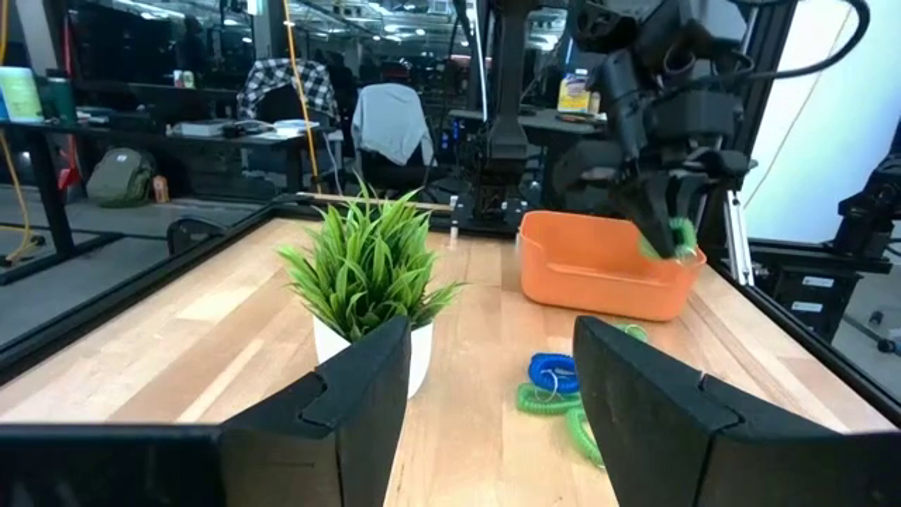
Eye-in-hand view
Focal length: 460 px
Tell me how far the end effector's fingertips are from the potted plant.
~7.7 inches

